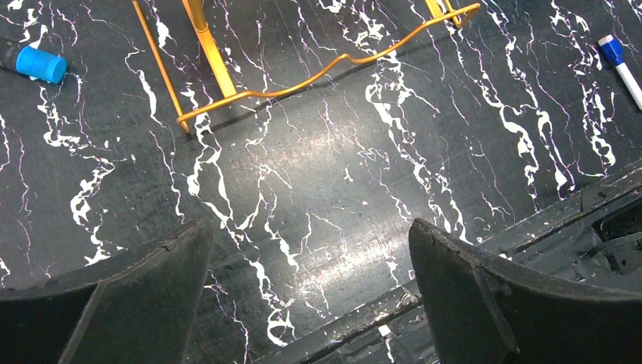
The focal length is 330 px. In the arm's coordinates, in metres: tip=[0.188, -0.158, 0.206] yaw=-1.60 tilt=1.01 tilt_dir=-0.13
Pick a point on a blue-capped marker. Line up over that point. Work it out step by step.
Blue-capped marker: at (25, 60)
Going straight down, the gripper lands at: (280, 225)
Error right in the picture ≈ -0.239 m
Error up in the picture ≈ 0.149 m
Picture right, in the arm's axes = (cos(yaw), sin(yaw)) = (cos(-1.60), sin(-1.60)) = (-0.029, -1.000)
Picture up, in the arm's axes = (-sin(yaw), cos(yaw)) = (1.000, -0.029)
Move = error right * picture right + error up * picture up = -0.239 * (-0.029, -1.000) + 0.149 * (1.000, -0.029) = (0.156, 0.235) m
New position = tip + move = (0.188, -0.158) + (0.156, 0.235) = (0.344, 0.077) m
Distance to move = sqrt(0.156^2 + 0.235^2) = 0.282 m
Lined up to begin with (within 0.02 m)? 0.282 >= 0.02, so no
